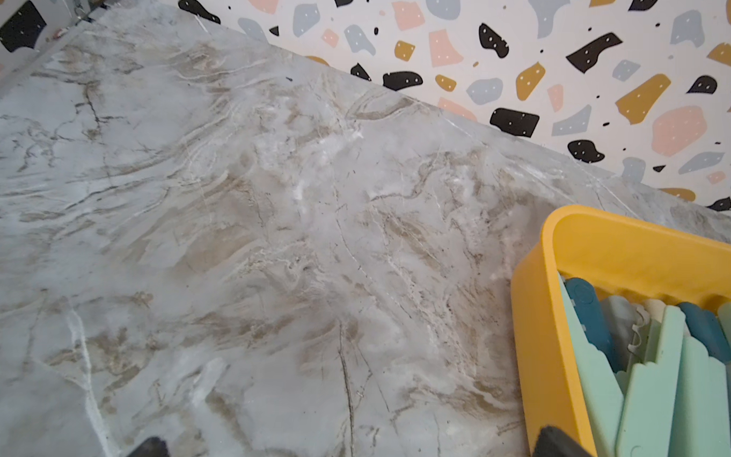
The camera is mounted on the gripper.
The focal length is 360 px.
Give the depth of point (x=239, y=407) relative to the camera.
8.6 inches

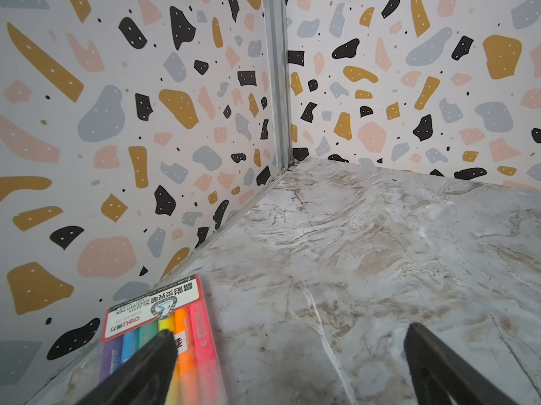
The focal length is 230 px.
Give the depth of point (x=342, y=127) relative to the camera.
19.2 inches

